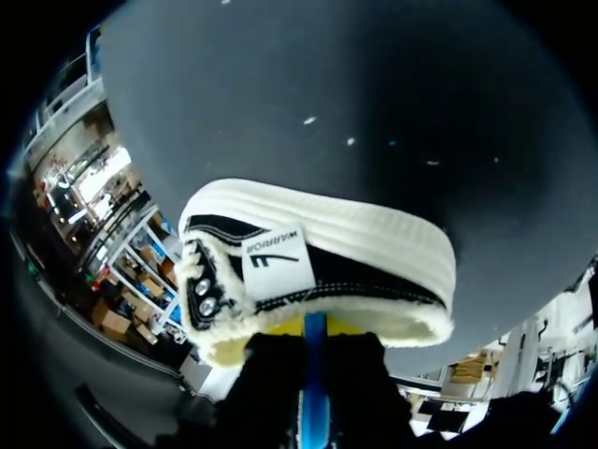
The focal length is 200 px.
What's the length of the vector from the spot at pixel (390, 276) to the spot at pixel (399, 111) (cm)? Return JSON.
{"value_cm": 6.8}
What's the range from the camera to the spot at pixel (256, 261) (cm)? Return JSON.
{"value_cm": 9.6}
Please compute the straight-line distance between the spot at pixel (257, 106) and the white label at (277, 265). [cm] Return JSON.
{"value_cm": 8.6}
